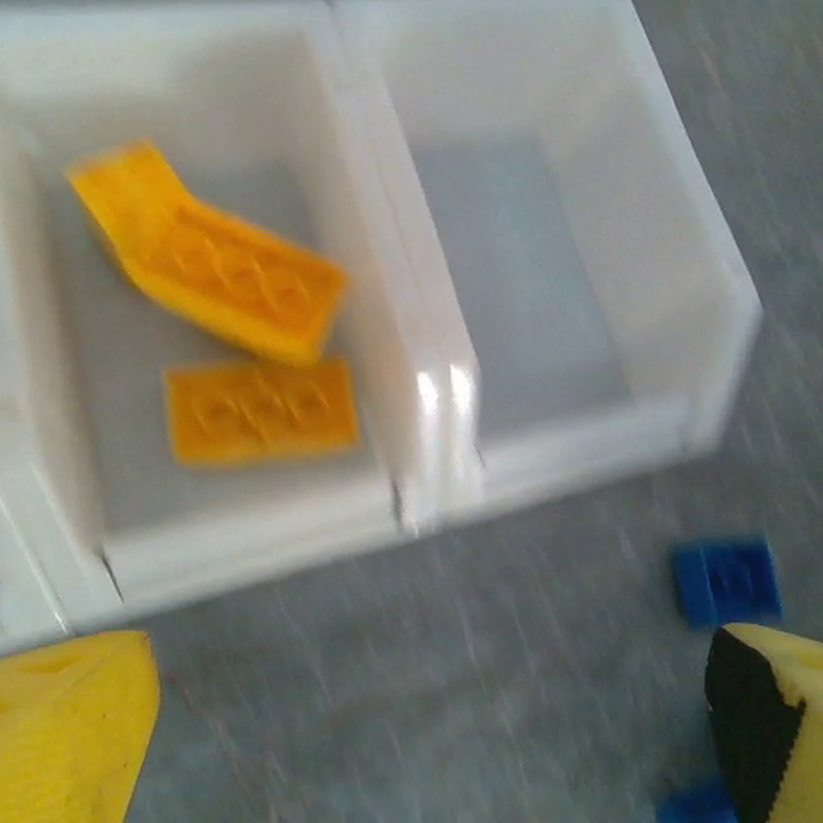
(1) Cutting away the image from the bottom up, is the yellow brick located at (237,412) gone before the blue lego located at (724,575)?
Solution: No.
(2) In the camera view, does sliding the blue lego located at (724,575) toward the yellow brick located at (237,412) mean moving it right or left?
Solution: Left.
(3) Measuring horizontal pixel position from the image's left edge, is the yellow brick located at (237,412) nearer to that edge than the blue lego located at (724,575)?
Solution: Yes.
